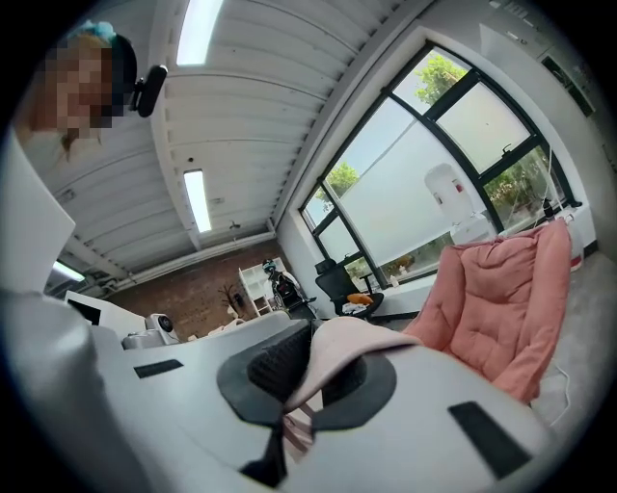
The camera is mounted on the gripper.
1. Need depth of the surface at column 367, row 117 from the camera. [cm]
roughly 154.7 centimeters
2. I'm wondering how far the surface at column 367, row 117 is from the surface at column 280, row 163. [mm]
roughly 1506 millimeters
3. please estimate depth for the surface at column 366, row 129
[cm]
roughly 165.1 centimeters
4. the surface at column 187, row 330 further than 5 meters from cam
no
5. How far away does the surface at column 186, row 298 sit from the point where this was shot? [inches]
roughly 98.8 inches
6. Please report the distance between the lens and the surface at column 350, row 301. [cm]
roughly 189.1 centimeters
